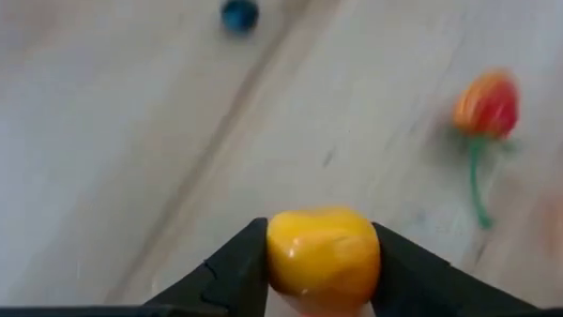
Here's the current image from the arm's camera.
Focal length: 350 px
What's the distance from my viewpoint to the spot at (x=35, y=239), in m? The spot at (x=35, y=239) sits about 0.118 meters away.
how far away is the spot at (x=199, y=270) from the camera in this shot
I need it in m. About 0.071 meters.
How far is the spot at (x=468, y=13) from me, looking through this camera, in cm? That's 15.2 centimeters.
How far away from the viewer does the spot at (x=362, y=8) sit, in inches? Looks like 5.9 inches.
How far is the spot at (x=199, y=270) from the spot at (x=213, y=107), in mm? Roughly 77 millimeters in a straight line.
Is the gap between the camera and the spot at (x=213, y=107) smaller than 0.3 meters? Yes
